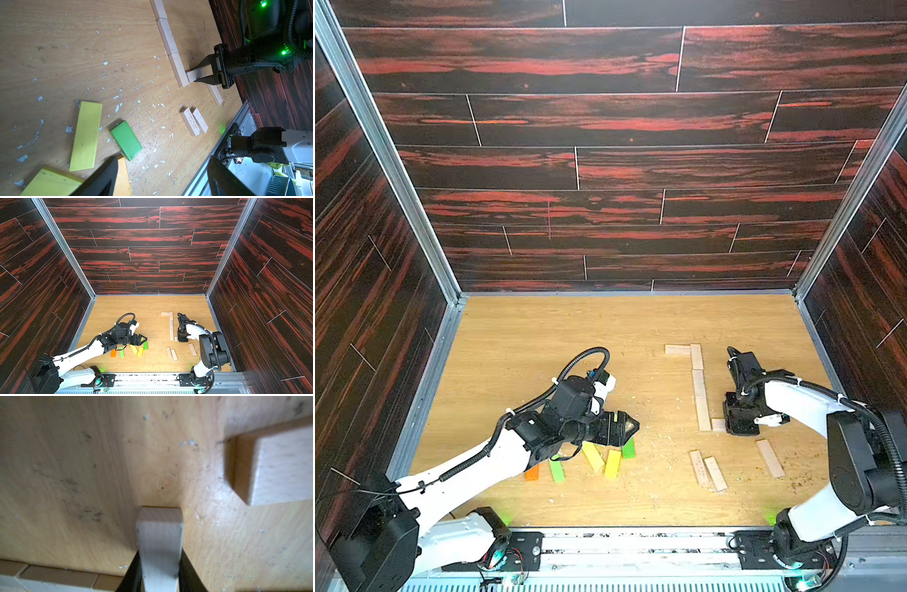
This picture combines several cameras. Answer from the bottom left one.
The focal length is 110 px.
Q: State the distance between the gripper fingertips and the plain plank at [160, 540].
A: About 0.038 m.
